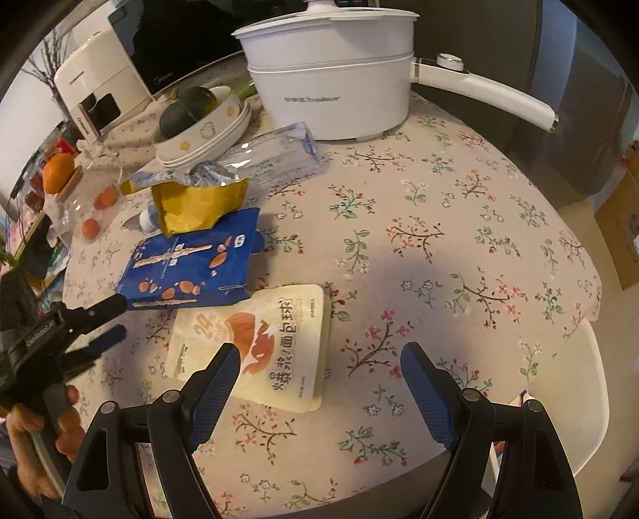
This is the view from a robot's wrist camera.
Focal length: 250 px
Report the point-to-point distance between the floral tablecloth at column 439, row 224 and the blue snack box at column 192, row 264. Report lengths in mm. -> 233 mm.
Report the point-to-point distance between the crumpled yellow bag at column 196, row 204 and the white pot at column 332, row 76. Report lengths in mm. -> 188 mm.
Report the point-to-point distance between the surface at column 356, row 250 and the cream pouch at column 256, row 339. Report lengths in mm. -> 114 mm.
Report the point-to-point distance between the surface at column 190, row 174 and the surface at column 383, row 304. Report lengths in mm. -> 209 mm.
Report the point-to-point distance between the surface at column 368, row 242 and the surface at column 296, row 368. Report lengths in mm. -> 125 mm.
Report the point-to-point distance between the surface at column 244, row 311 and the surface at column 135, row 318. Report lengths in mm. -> 164 mm.
